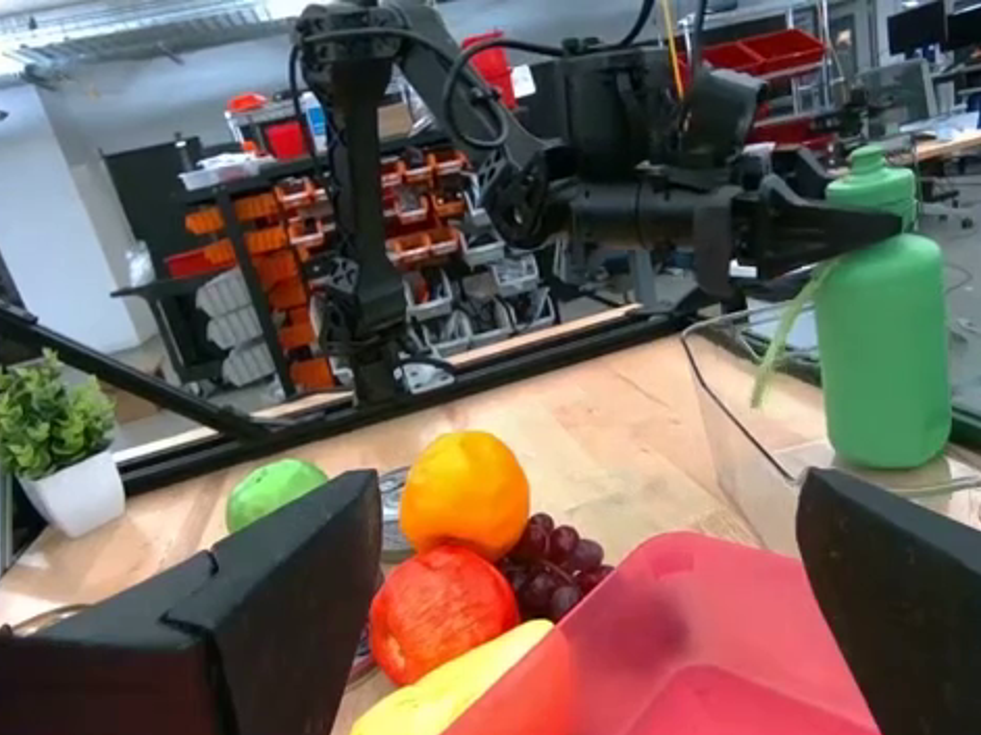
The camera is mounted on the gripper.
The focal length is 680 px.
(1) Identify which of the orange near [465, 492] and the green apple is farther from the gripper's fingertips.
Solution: green apple
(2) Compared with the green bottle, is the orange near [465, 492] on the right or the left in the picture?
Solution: left
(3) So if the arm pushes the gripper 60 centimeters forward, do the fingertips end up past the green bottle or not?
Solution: Yep
